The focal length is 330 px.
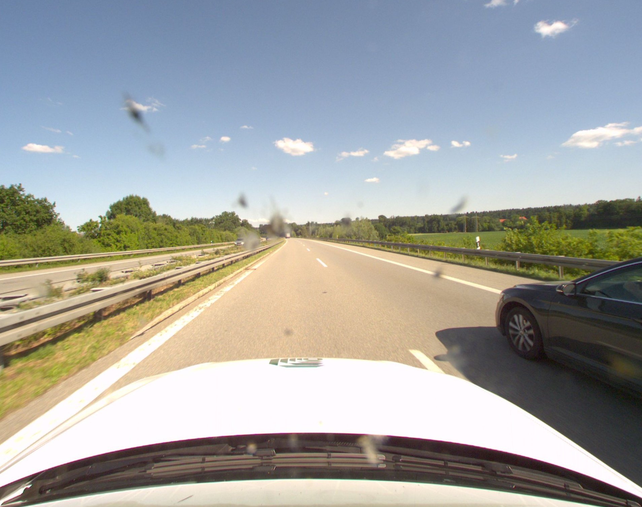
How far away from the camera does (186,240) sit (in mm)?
54128

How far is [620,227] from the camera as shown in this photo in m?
14.4

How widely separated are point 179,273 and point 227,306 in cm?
224

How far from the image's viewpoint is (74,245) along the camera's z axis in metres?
25.9

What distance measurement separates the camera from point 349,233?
2966 inches

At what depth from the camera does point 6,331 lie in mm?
3283

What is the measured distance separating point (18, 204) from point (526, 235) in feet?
157

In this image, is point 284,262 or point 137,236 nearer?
point 284,262

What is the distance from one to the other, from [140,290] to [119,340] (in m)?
1.77

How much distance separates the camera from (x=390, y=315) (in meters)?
6.41

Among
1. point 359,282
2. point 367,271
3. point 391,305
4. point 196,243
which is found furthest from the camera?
point 196,243

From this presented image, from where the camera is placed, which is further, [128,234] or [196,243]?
[196,243]

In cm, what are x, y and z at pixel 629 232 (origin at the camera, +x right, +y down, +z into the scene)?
(1231, -89, 1433)

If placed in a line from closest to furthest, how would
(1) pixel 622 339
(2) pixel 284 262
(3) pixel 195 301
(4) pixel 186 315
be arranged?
(1) pixel 622 339
(4) pixel 186 315
(3) pixel 195 301
(2) pixel 284 262

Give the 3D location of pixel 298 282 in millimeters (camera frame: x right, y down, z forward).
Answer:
(-797, 935, 10994)

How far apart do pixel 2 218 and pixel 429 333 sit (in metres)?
44.3

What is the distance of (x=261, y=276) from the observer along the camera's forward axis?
12818 millimetres

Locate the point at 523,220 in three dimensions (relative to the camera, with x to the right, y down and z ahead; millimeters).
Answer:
(10225, -1687, 17614)

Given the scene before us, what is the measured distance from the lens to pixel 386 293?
876 cm

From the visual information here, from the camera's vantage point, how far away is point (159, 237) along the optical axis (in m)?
44.1

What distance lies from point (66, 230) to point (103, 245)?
26.7 ft

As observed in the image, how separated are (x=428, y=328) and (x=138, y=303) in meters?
6.05
